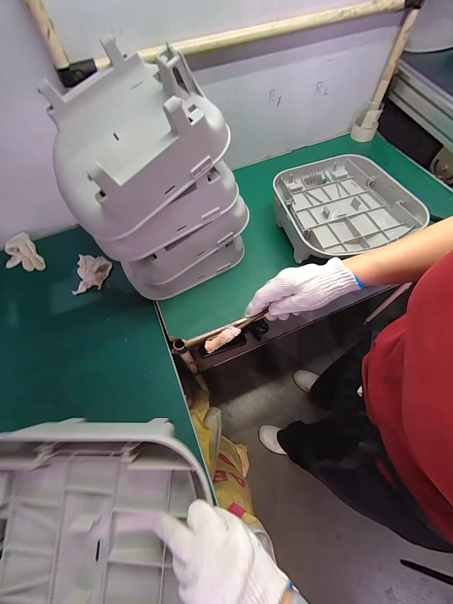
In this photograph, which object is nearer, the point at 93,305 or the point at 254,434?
the point at 93,305

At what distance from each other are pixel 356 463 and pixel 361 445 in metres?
0.046

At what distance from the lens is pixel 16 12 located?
42.4cm

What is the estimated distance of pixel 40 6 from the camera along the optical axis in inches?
16.72

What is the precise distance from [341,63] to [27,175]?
3.070 feet

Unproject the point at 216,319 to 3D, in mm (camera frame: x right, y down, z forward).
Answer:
(-24, 44, 626)

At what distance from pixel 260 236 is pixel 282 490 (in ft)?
3.355

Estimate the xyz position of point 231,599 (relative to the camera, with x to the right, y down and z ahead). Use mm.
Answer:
(5, 280, 239)

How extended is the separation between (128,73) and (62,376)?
0.637m

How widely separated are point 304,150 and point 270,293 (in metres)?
0.823

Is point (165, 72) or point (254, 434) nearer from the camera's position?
point (165, 72)

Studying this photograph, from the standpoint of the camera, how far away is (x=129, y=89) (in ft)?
1.551

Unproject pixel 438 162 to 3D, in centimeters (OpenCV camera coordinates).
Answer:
(68.4, -45.2, 82.0)

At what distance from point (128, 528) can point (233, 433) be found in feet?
2.937

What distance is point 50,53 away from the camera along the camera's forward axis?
0.483 meters

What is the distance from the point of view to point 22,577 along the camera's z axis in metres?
0.320

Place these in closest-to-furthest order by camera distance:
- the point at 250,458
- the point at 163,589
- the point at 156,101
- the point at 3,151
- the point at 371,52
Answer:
the point at 163,589 < the point at 156,101 < the point at 3,151 < the point at 371,52 < the point at 250,458

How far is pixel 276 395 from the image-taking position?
1253 mm

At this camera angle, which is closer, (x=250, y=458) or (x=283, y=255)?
(x=283, y=255)

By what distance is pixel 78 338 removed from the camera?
620 millimetres

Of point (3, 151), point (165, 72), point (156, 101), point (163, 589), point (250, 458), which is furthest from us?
point (250, 458)

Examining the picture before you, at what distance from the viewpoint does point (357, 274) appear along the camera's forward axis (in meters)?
0.356

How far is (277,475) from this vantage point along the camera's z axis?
3.533 feet
